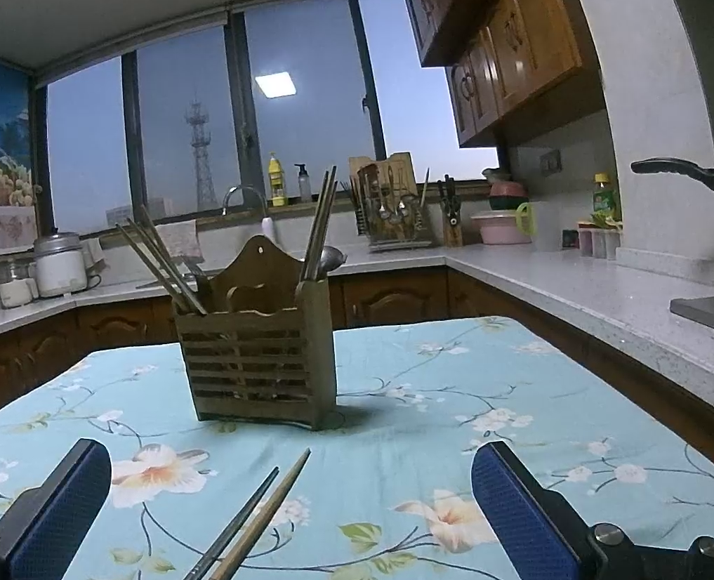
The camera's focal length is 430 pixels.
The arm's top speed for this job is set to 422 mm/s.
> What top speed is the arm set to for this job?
422 mm/s
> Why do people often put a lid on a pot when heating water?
A lid keeps the heat in, so the water boils faster.
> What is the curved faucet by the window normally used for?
It is used to run water into the sink for washing things.
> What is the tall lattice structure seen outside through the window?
A tower
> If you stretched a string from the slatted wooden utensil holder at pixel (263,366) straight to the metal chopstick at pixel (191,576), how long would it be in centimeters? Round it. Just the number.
22
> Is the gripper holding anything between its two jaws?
No, the jaws are open and not holding anything.
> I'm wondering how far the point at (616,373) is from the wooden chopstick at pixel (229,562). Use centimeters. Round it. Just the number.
45
